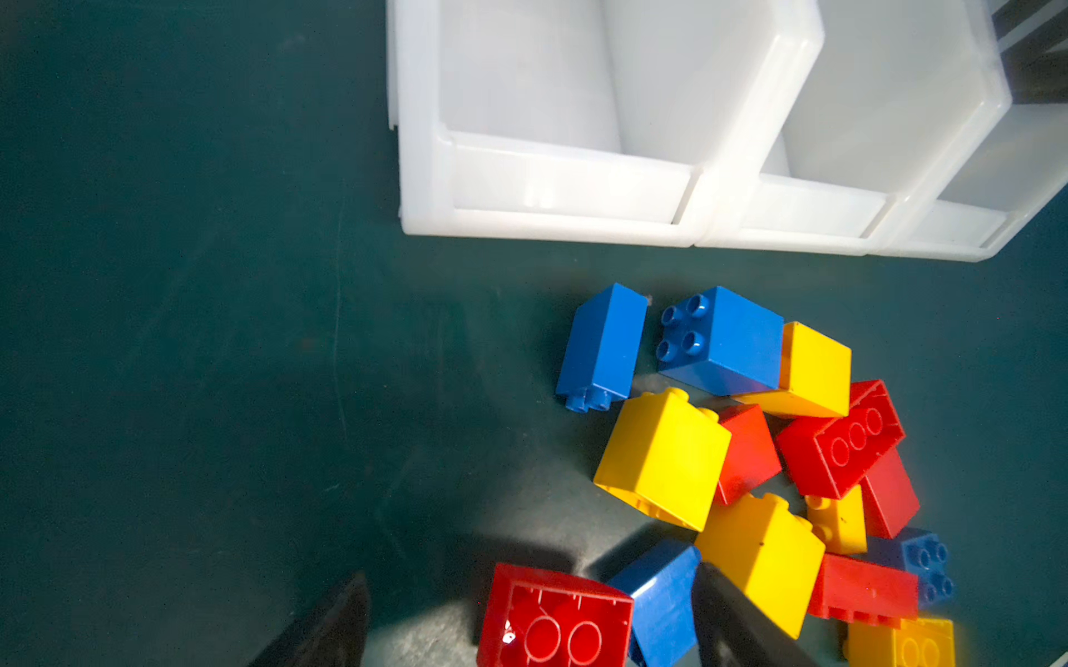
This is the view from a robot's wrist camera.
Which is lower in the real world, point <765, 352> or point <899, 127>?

Point <765, 352> is lower.

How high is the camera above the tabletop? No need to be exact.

It's 14 cm up.

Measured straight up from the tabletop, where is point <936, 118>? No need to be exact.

It's 6 cm up.

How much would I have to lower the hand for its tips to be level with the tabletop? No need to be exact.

The tips are 5 cm up.

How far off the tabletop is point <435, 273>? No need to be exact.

It's 0 cm up.

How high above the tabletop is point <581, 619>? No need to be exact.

It's 2 cm up.

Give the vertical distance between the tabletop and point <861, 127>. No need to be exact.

Its height is 4 cm.

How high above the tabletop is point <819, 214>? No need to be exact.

It's 4 cm up.

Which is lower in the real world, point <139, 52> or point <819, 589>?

Point <139, 52> is lower.

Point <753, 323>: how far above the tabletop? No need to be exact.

It's 3 cm up.

